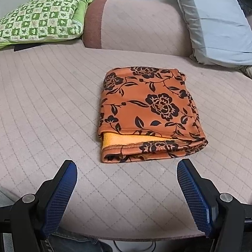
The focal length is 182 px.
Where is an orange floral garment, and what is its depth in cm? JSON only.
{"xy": [148, 114], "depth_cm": 44.4}
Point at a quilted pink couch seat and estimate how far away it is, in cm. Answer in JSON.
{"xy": [13, 102], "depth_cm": 52.3}
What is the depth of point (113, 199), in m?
0.326
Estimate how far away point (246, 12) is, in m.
0.781
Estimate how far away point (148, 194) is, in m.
0.334
